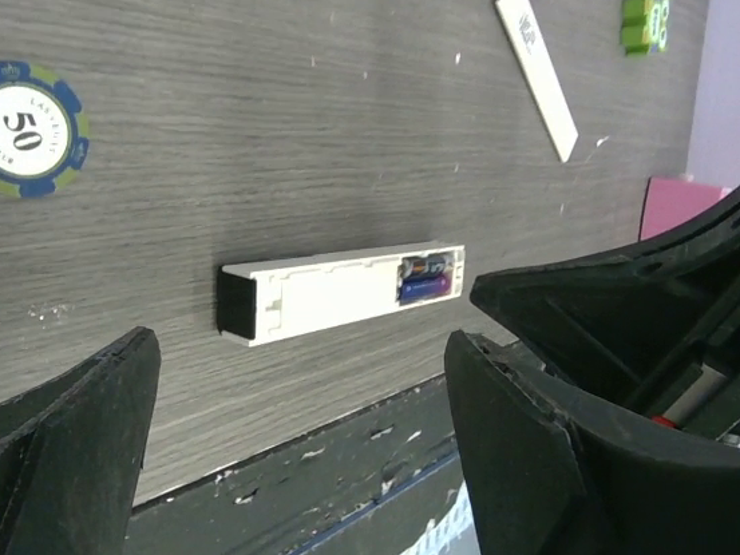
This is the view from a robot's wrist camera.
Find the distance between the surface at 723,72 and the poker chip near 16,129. Straight-line distance, the surface at 723,72 to the poker chip near 16,129: 0.790 meters.
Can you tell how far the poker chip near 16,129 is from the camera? The camera's distance to the poker chip near 16,129 comes out to 0.162 meters.
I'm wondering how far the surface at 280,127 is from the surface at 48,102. The surface at 280,127 lies at a distance from the surface at 48,102 of about 0.096 meters.
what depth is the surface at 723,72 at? Along the camera's viewing axis, the surface at 723,72 is 0.717 meters out.
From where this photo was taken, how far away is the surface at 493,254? The camera sees the surface at 493,254 at a depth of 0.398 meters.
